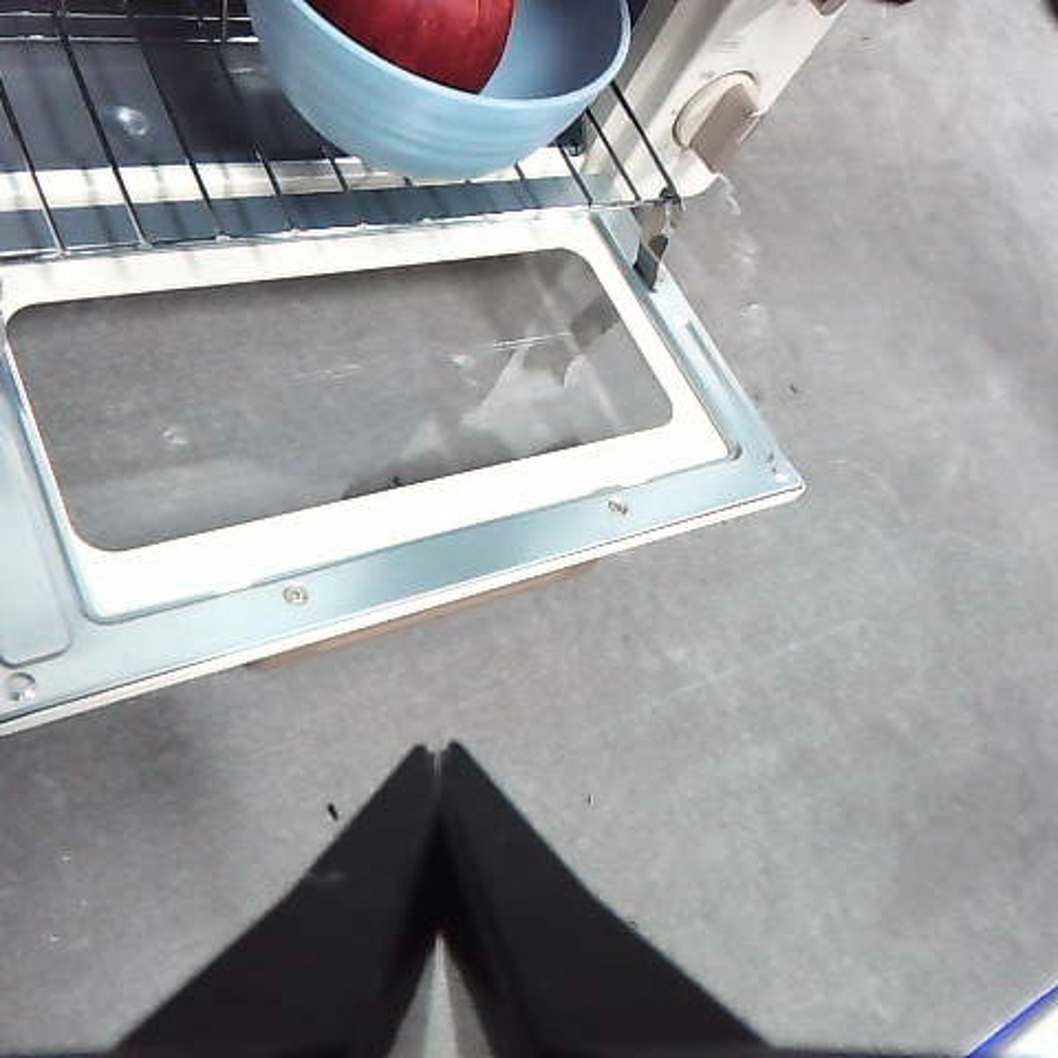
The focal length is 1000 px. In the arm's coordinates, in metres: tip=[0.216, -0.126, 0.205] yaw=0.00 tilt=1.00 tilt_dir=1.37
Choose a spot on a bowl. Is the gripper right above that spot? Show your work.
Bowl: pixel (446, 113)
Where the gripper would land: (232, 1028)
Gap right in the picture ~ 0.017 m
Gap up in the picture ~ 0.221 m
Picture right, in the arm's axes = (cos(yaw), sin(yaw)) = (cos(0.00), sin(0.00)) = (1.000, 0.000)
Picture up, in the arm's axes = (-sin(yaw), cos(yaw)) = (0.000, 1.000)
Move = gap right * picture right + gap up * picture up = 0.017 * (1.000, 0.000) + 0.221 * (0.000, 1.000) = (0.017, 0.221) m
Goal = tip + move = (0.216, -0.126) + (0.017, 0.221) = (0.233, 0.095) m
Length of the move = sqrt(0.017**2 + 0.221**2) = 0.222 m
Lined up (within 0.02 m)? 0.222 >= 0.02, so no
